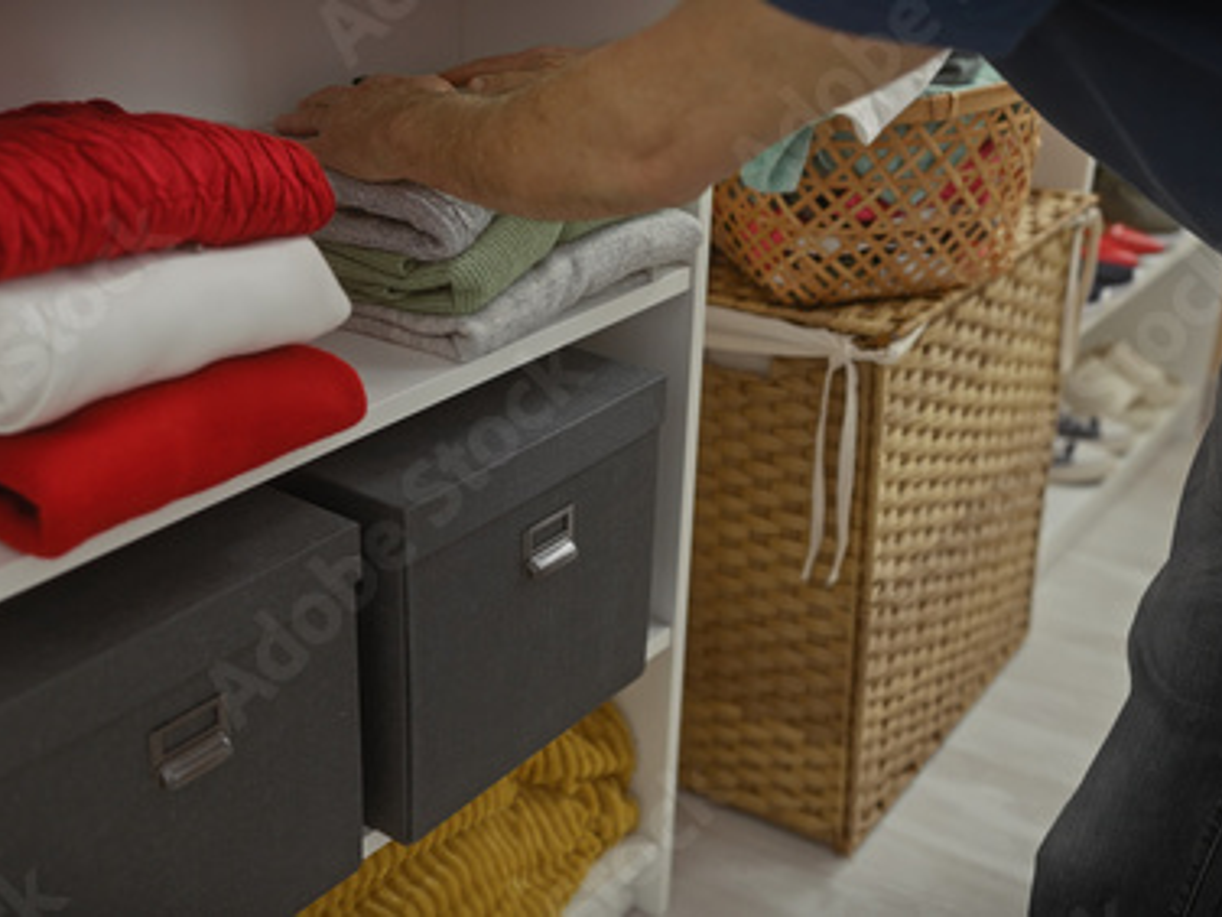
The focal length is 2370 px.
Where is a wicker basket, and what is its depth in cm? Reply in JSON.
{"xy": [908, 551], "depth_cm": 202.9}
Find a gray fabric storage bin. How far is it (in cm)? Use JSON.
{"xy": [482, 586], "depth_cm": 161.8}
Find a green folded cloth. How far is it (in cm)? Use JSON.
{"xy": [456, 271], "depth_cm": 156.1}
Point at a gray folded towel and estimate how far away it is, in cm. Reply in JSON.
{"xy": [541, 287], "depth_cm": 161.8}
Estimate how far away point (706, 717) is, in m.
2.133
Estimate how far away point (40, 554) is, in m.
1.326
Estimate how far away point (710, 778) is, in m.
2.156
